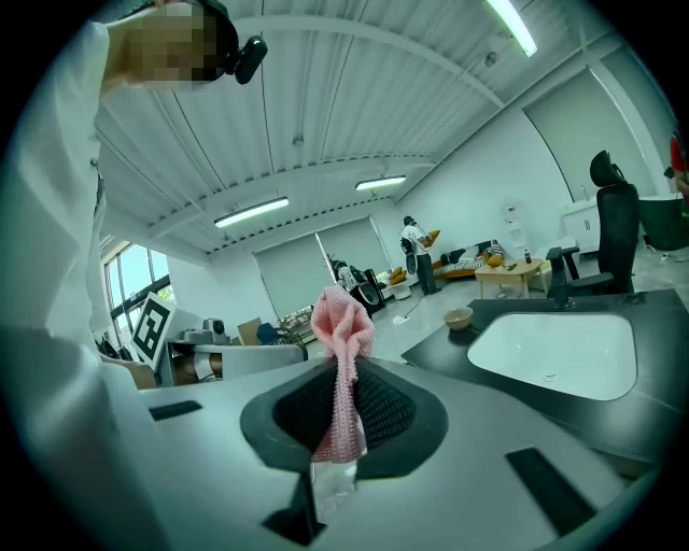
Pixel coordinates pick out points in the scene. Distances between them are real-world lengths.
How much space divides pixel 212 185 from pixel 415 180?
4350 millimetres

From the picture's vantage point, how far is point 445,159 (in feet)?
9.332

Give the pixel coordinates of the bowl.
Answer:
(460, 318)

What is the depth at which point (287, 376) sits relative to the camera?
0.244 feet

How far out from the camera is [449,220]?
343.7 cm

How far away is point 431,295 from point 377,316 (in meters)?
1.281

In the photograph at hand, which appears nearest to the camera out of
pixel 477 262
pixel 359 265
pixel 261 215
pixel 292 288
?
pixel 477 262

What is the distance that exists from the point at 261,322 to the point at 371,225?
399.4 cm

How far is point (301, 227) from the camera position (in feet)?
13.372

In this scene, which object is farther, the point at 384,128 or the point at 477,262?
the point at 477,262

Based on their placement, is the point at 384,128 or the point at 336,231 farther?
the point at 336,231

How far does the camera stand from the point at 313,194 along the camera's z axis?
10.166 feet

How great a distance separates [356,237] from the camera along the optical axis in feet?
14.698

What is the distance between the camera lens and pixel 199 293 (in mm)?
3233

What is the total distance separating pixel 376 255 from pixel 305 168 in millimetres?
3005

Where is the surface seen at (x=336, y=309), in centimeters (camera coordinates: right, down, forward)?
(-0.8, 2.3, 11.4)

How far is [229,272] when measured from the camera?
3.533m

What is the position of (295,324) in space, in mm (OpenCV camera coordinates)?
(-1244, 1134, 3644)
